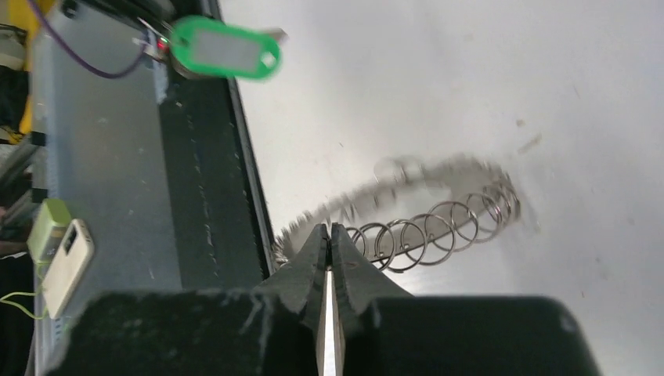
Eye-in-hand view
distance camera pixel (474, 286)
I need it in m. Answer in a sentence. Pixel (474, 286) sits about 0.233 meters away.
Given 0.4 meters, is pixel (540, 157) nearer the camera than that? yes
Is the separation between pixel (337, 168) and the camera under 0.2 meters? no
